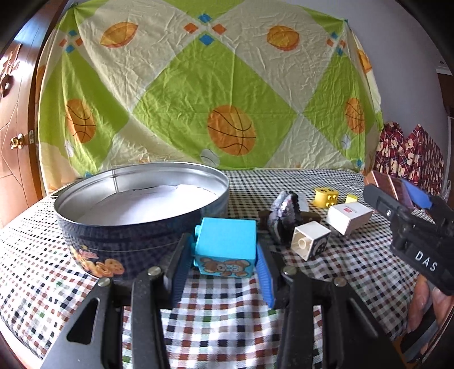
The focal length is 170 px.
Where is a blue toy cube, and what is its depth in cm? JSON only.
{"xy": [224, 246], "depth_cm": 10.4}
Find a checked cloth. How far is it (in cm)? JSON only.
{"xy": [221, 324], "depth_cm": 10.7}
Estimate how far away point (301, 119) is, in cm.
52.0
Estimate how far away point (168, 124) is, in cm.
47.6
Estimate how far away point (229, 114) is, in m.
0.48
